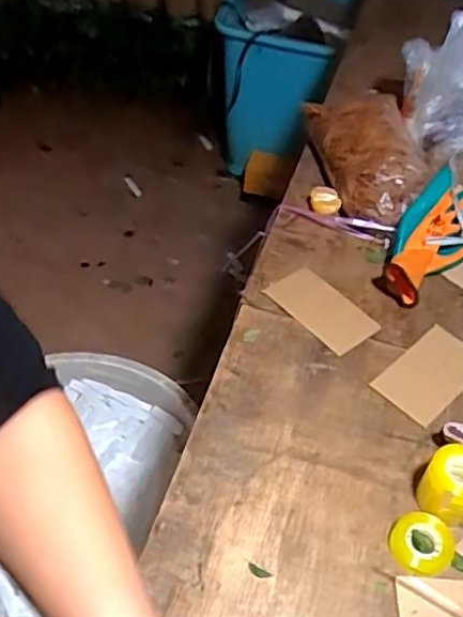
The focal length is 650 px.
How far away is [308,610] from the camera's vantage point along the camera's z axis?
1.914 ft

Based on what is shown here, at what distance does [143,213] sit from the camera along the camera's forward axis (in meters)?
2.25

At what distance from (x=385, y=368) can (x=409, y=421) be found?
0.08 metres

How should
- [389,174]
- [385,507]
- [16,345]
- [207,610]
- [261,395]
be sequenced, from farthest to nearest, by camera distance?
[389,174] → [261,395] → [385,507] → [207,610] → [16,345]

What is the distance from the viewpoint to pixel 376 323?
824 mm

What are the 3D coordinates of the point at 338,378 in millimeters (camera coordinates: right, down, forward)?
(127, 83, 772)

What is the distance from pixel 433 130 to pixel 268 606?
29.96 inches

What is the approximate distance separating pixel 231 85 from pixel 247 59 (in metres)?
0.17

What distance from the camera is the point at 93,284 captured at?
80.68 inches

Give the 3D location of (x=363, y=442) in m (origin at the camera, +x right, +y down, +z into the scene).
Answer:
(0.144, 0.146, 0.706)

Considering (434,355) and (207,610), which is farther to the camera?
(434,355)

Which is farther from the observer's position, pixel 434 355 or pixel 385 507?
pixel 434 355

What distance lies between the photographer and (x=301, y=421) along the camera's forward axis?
72.5 cm

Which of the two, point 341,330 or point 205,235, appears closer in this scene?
point 341,330

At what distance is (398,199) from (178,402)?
1.956 ft

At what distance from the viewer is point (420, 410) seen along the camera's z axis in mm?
737

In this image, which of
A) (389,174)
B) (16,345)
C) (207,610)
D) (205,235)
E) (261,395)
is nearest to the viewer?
(16,345)

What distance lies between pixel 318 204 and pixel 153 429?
0.60 meters

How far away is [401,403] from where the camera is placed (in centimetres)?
74.5

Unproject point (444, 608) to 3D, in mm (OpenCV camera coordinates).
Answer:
(196, 278, 589)

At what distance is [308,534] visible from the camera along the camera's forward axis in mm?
636

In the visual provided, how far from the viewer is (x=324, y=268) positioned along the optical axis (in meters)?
0.90

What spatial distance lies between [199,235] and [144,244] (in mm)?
183
